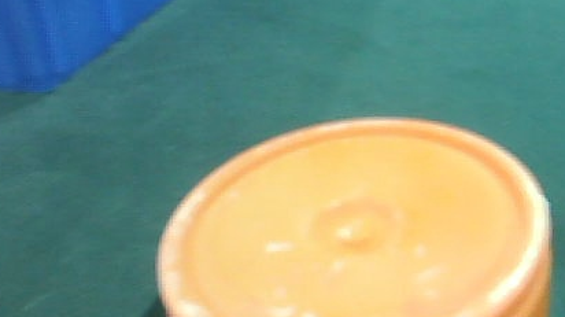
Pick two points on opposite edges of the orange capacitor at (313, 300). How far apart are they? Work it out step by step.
True size ≈ 4.3 cm
Opposite edges: (163, 300), (549, 300)
Size in the image = 549 − 163 = 386 px
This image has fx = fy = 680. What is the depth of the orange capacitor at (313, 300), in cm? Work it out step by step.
Depth = focal length × true size / size in the image = 680 × 4.3 / 386 = 7.6 cm
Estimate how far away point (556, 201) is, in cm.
53.2
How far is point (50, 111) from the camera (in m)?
0.65
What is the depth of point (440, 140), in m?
0.09
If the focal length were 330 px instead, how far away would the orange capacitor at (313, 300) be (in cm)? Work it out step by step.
Depth = focal length × true size / size in the image = 330 × 4.3 / 386 = 3.7 cm
